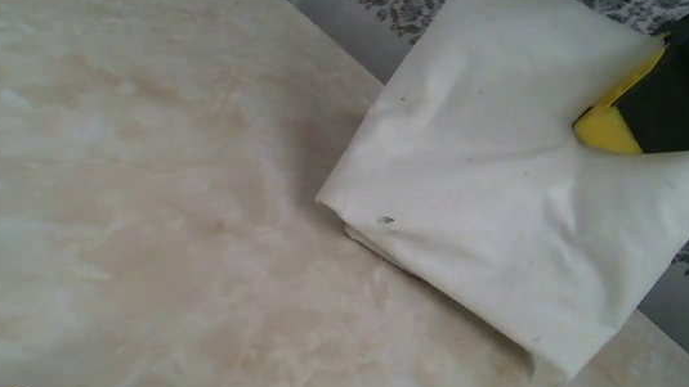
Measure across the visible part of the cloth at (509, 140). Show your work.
Actual size ≈ 20.1 cm
Endpoints: (398, 69), (676, 248)
Apparent size = √((676 − 398)² + (248 − 69)²) = 331 px
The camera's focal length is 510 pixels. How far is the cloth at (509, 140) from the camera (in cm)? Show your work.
Depth = focal length × actual size / apparent size = 510 × 20.1 / 331 = 31.0 cm
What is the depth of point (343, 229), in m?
0.362
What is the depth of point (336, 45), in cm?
62.5
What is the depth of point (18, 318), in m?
0.207
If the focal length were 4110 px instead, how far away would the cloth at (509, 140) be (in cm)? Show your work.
Depth = focal length × actual size / apparent size = 4110 × 20.1 / 331 = 249.6 cm
